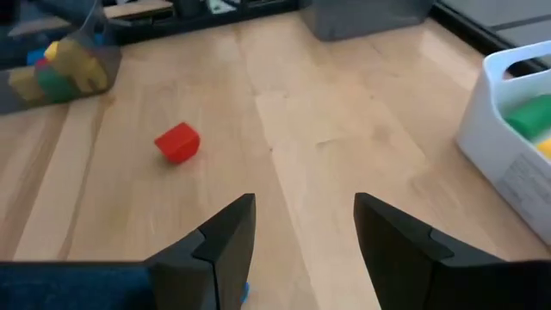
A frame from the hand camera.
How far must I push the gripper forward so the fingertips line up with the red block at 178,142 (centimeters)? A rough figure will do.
17 centimeters.
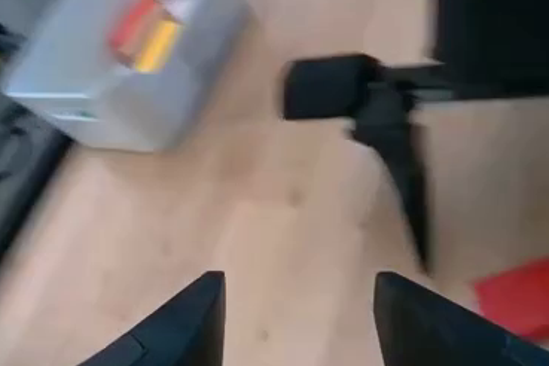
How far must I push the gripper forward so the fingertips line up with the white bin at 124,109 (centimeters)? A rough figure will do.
26 centimeters.
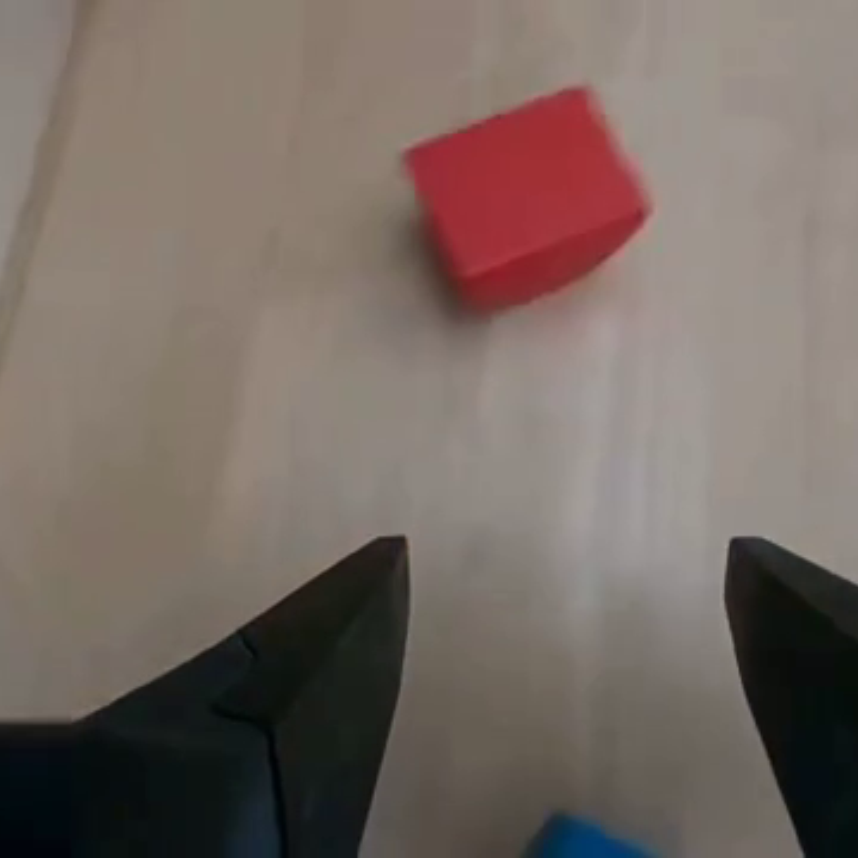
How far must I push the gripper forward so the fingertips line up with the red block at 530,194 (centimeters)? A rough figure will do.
5 centimeters.
